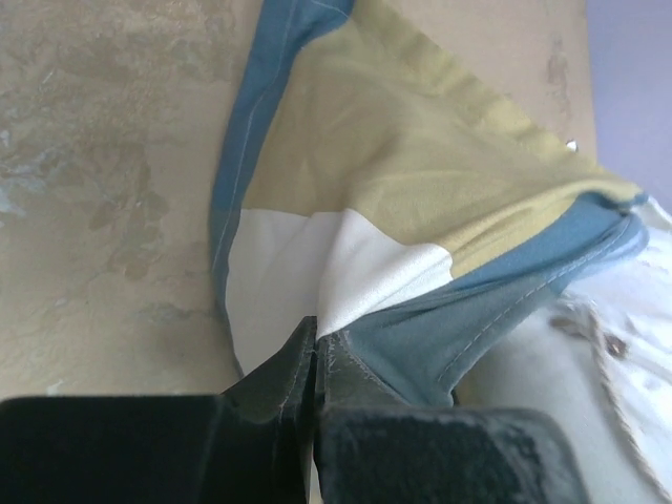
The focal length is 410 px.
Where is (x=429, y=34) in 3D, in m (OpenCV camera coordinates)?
(0.095, -0.238, 0.436)

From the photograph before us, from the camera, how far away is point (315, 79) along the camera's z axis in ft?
0.962

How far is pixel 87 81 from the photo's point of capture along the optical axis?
9.32 inches

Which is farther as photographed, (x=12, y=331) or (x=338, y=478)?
(x=12, y=331)

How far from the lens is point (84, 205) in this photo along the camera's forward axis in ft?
0.783

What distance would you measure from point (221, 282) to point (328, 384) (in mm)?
215

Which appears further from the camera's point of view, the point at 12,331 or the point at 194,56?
the point at 194,56

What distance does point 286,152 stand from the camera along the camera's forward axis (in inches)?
10.67

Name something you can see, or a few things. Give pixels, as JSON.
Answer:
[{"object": "pillowcase", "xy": [420, 210]}]

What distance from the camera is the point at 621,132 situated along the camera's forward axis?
2.510 ft

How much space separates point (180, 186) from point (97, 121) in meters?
0.060

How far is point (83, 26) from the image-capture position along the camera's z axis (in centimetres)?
23.4

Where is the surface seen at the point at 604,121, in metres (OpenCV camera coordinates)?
(0.507, -0.259, 0.779)

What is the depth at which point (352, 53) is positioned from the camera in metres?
0.311

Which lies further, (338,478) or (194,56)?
(194,56)

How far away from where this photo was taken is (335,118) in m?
0.261

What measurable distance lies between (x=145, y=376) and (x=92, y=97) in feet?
0.576

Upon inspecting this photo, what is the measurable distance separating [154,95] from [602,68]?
0.824 m
